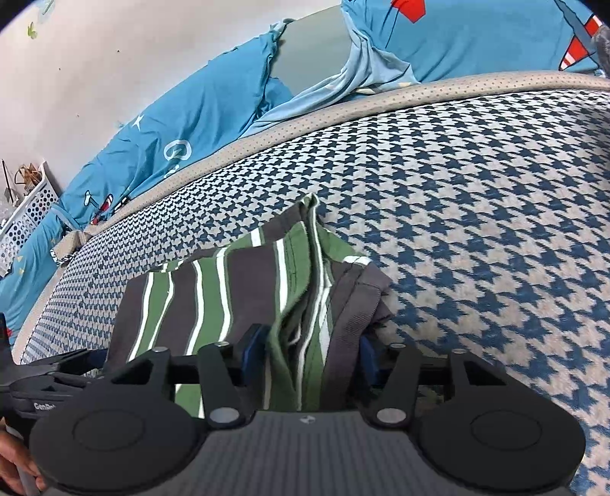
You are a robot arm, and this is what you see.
In terms of depth, which comes first from the camera: pixel 71,330 or pixel 361,143? Answer in a sentence. Answer: The nearer one is pixel 361,143.
Estimate depth: pixel 428,240. (Unit: metres) Answer in a sentence. Answer: Its depth is about 0.185 metres.
what's the real distance pixel 460,99 to pixel 71,330
(Unit: metres) Answer in a sentence. Answer: The distance is about 0.707 metres.
Are the camera and pixel 259,152 more than 0.62 metres apart? Answer: no
How far apart are pixel 428,240 and pixel 399,213 in real space, point to point, in metres? Tell me briefly. Answer: Approximately 0.036 metres.
What's the additional depth of pixel 140,211 compared with pixel 399,213, in metres? Tell me briefly. Answer: 0.328 metres, approximately.
